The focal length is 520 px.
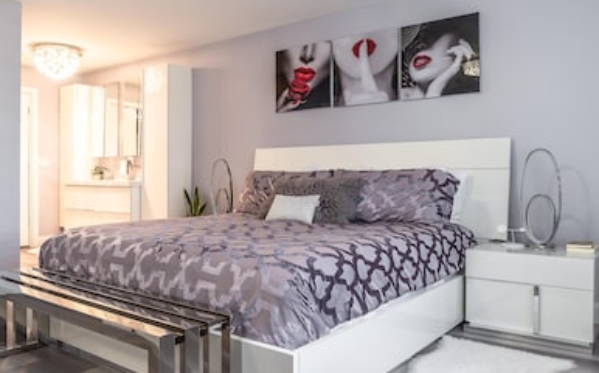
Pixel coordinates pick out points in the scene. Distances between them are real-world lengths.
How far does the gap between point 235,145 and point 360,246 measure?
9.94 ft

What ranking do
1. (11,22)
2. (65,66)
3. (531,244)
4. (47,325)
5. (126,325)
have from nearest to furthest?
(126,325)
(47,325)
(531,244)
(11,22)
(65,66)

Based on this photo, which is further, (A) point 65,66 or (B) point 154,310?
(A) point 65,66

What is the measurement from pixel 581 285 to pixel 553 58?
1513 mm

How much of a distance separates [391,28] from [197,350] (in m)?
3.16

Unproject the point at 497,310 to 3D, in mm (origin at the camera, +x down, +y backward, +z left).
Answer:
(748, -3259, -1206)

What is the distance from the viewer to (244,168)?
17.3 ft

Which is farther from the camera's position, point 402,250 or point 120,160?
point 120,160

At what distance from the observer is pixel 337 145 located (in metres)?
4.52

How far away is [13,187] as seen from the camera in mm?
4324

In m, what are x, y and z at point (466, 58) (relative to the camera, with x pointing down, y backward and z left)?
(-0.95, -3.83, -1.23)

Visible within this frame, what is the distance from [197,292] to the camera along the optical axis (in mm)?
2227

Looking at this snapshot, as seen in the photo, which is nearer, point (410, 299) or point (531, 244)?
point (410, 299)

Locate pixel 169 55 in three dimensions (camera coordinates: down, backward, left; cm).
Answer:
(-150, -590, 148)

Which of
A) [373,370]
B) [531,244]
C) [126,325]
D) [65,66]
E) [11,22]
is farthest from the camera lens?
[65,66]

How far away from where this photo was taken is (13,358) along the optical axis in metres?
2.80

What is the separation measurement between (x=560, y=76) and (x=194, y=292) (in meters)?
2.78

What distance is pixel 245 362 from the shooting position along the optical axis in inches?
80.2

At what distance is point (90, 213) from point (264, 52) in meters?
2.93

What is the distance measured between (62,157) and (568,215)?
20.3 feet

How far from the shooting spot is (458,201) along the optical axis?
12.2ft

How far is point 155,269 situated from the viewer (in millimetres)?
2426

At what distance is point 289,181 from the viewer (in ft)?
12.7
